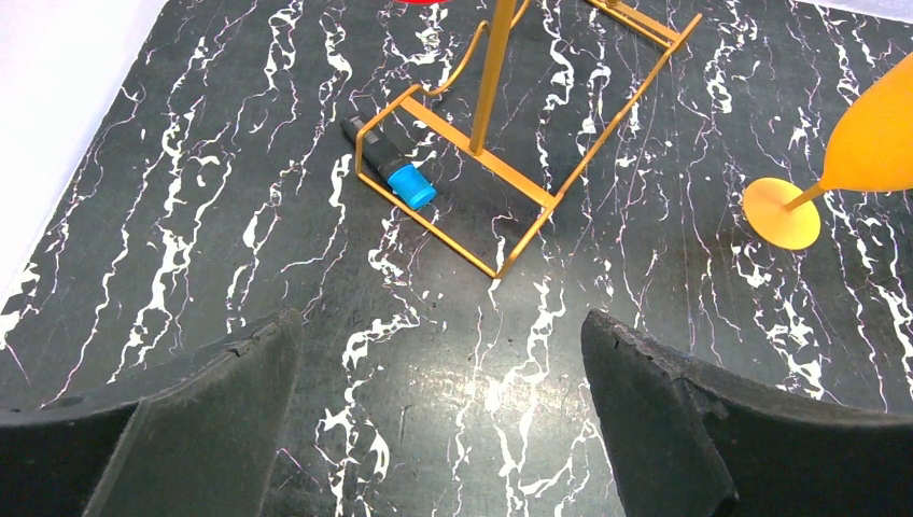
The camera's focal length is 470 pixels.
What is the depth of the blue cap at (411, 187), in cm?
38.6
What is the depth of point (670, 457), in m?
0.09
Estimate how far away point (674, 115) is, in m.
0.46
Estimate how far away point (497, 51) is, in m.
0.27
